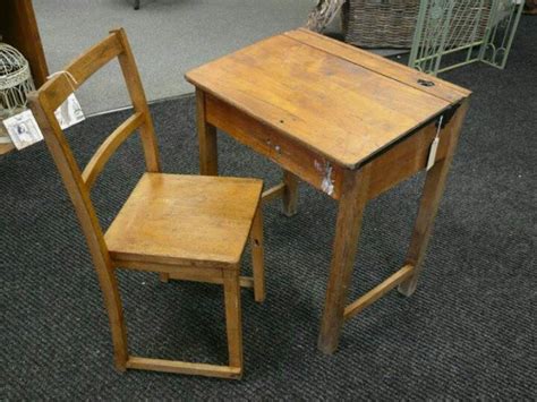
need width of the wooden school desk
a: 1.2 m b: 0.6 m
b: 0.6 m
Would you mind estimating how wide the wooden chair is?
a: 0.2 m b: 0.4 m c: 0.1 m
b: 0.4 m
Which is more close to camera, the wooden school desk or the desk leg @ (432, 203)?
a: the wooden school desk b: the desk leg
a: the wooden school desk
Along the viewing direction, how far away is the wooden chair?
a: 1.1 m b: 2.0 m
b: 2.0 m
